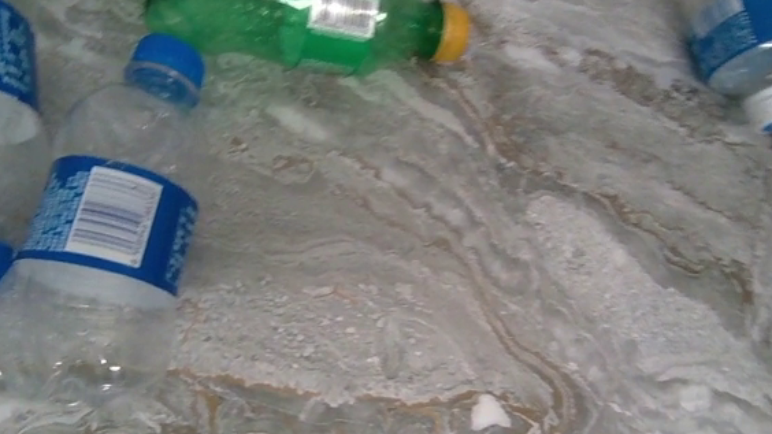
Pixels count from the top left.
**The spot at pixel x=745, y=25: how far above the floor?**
It's 4.9 cm up.

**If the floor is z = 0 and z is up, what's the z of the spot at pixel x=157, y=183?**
It's 5.2 cm up.

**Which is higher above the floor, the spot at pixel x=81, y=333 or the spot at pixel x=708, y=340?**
It's the spot at pixel x=81, y=333.

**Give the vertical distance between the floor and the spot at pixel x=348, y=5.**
It's 5.3 cm up.

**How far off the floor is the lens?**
It's 25.7 cm up.

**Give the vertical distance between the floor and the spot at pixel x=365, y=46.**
Its height is 3.8 cm.

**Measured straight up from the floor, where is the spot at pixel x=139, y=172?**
Its height is 5.4 cm.

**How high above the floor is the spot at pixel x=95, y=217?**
It's 5.7 cm up.

